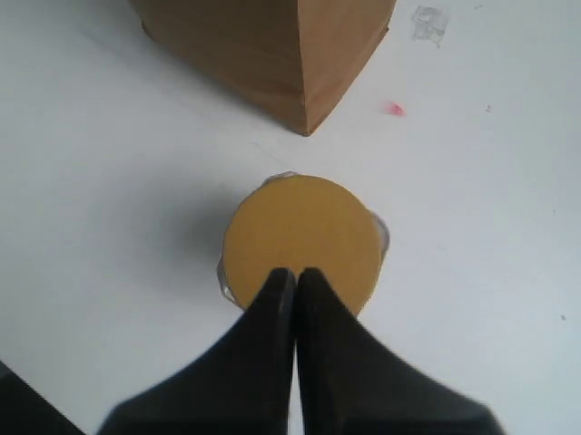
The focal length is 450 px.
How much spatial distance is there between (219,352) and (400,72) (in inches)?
16.96

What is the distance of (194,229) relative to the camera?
433mm

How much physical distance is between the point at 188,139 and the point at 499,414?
38.0 cm

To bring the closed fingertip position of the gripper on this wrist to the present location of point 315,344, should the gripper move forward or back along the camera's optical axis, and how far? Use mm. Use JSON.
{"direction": "back", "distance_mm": 41}

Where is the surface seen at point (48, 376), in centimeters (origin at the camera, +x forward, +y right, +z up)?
(41.3, -22.0, -16.2)

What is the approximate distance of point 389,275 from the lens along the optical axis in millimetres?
414

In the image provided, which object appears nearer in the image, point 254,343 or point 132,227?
point 254,343

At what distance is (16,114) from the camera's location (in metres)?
0.469

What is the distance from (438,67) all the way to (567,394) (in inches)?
12.66

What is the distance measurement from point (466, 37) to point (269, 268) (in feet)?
1.137

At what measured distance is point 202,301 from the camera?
41.9 cm

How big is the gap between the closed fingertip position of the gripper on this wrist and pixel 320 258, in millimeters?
142

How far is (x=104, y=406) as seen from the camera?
405 mm

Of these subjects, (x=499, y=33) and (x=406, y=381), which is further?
(x=499, y=33)

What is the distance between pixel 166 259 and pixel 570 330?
0.370m

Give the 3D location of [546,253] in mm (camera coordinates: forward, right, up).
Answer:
(412, 235, -49)

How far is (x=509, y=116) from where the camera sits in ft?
1.449

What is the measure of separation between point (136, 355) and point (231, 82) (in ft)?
0.864

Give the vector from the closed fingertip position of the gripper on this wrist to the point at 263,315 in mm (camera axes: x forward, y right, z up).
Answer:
(-31, -7, 11)

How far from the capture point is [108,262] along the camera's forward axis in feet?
1.416

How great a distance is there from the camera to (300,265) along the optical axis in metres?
0.260

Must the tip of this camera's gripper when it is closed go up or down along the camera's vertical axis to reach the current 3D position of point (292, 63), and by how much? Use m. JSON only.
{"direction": "up", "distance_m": 0.126}

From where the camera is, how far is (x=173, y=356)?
0.410 m

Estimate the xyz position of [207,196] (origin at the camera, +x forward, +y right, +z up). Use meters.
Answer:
(0.440, -0.081, 0.004)

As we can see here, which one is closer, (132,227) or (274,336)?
(274,336)
